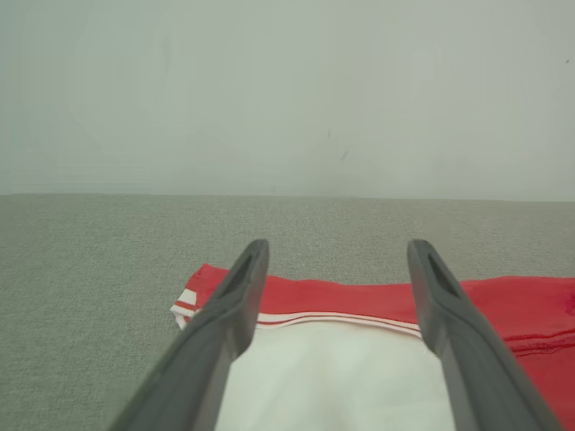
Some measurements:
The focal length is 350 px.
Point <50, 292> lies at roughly 10.6 in from the camera.
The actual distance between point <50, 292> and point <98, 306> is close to 1.7 in.
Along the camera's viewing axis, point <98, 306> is 10.1 in out.
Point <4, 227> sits 13.6 in from the camera.
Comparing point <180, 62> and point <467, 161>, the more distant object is point <467, 161>.
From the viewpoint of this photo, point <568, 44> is 20.3 in away.
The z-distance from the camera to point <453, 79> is 20.9 in.
